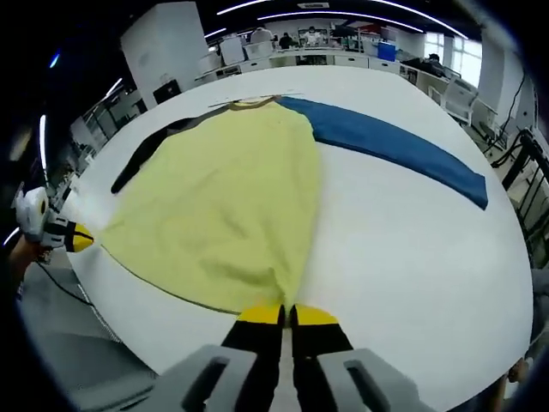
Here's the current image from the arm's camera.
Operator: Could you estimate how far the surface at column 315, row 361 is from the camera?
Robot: 0.053 meters
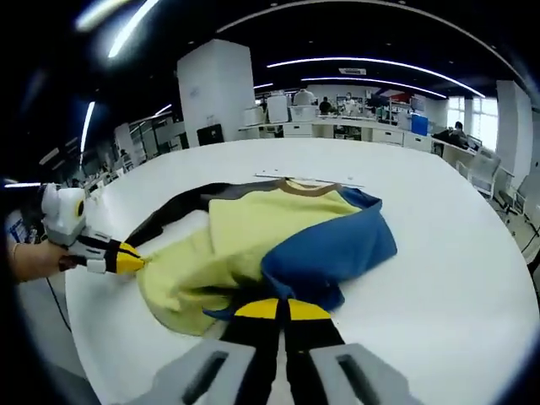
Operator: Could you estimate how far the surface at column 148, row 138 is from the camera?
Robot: 4.379 meters
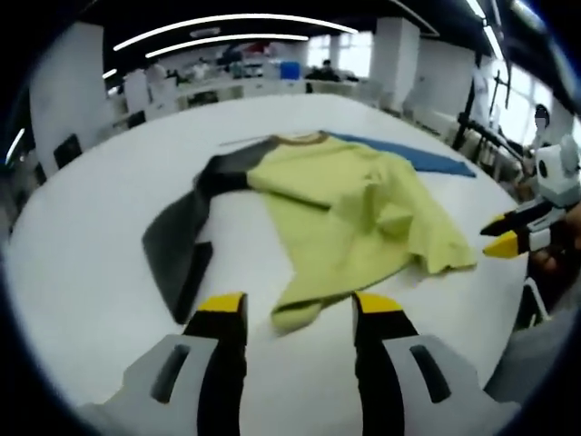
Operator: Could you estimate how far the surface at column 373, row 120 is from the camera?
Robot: 0.600 meters
